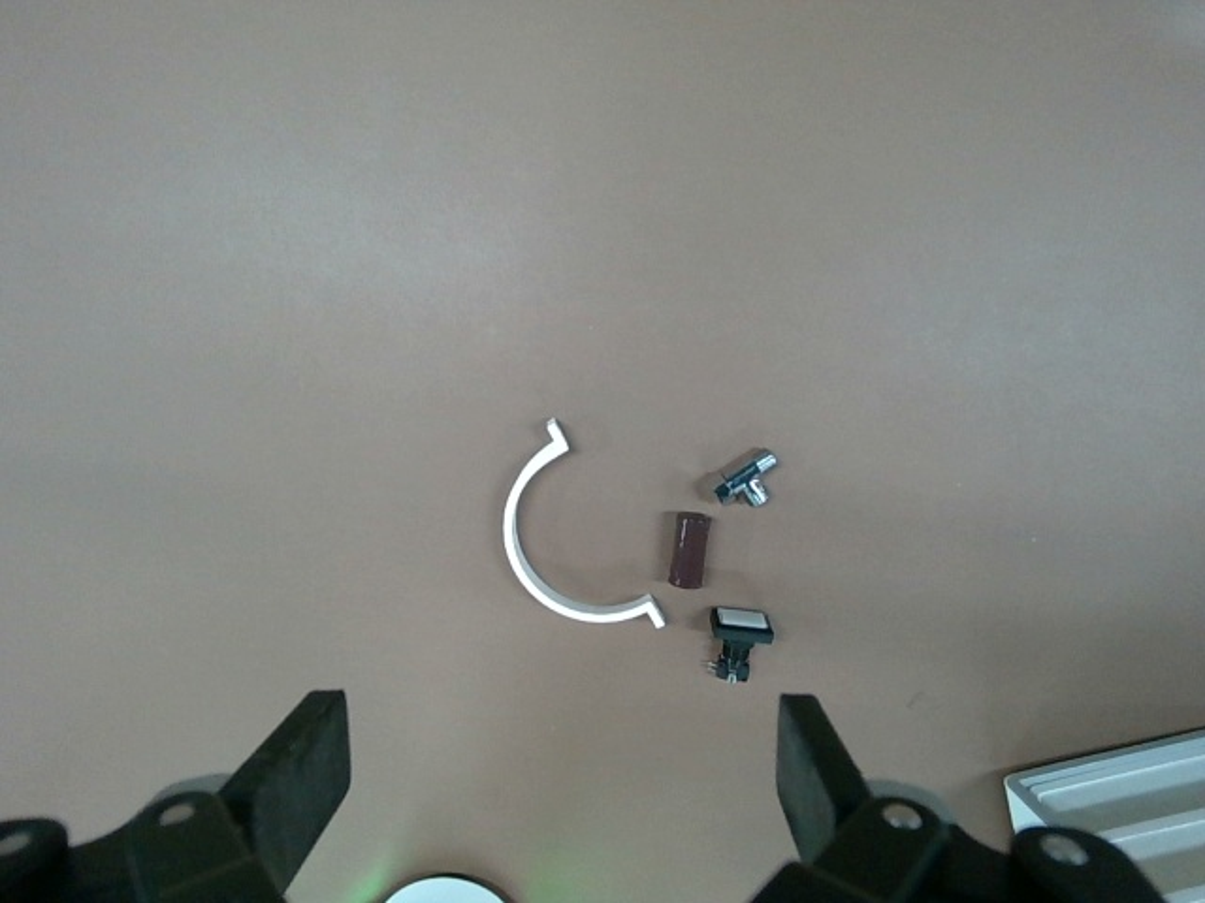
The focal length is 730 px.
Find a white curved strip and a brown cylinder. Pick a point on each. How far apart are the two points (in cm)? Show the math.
White curved strip: at (642, 606), depth ≈ 62.2 cm
Brown cylinder: at (691, 527), depth ≈ 60.9 cm
Offset across the image ≈ 7.9 cm
Depth offset = 62.2 − 60.9 = 1.3 cm
Total distance = √(offset across the image² + depth offset²) = √(7.9² + 1.3²) = 8.0 cm
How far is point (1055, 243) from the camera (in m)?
0.60
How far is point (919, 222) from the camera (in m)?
0.60
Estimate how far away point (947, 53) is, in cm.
57.7
